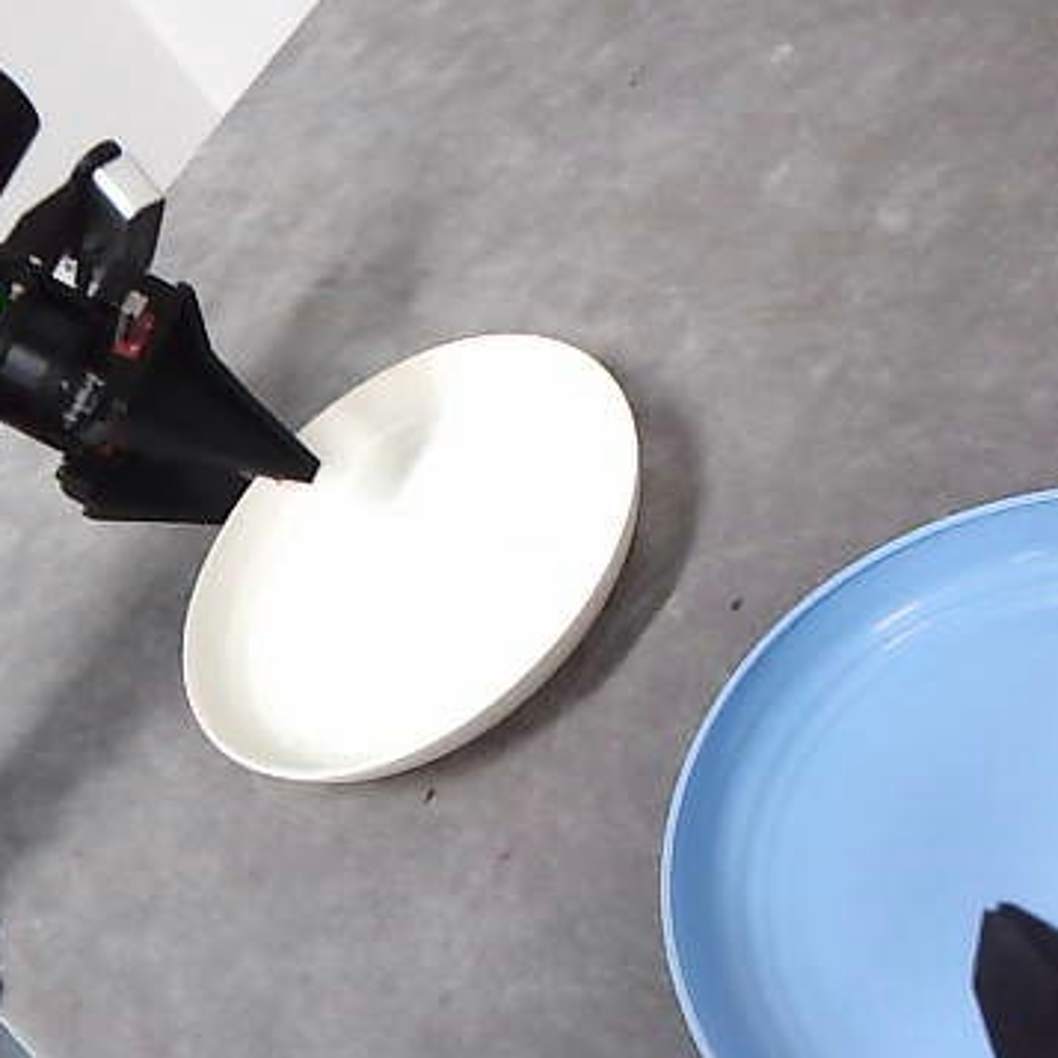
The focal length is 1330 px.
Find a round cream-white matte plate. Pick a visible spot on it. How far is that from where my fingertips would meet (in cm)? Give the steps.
Where the fingertips would meet: at (497, 950), depth ≈ 12.3 cm
Round cream-white matte plate: at (380, 606), depth ≈ 51.3 cm
Forward = object depth - fingertip depth = 51.3 - 12.3 = 39.0 cm
Right of the fingertips ≈ -4.2 cm
Down from the fingertips ≈ -3.9 cm
Straight-line distance = sqrt(forward^2 + right^2 + down^2) = sqrt(39.0^2 + (-4.2)^2 + (-3.9)^2) = 39.4 cm
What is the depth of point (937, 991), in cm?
32.5
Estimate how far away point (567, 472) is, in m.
0.485
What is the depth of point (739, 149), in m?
0.555
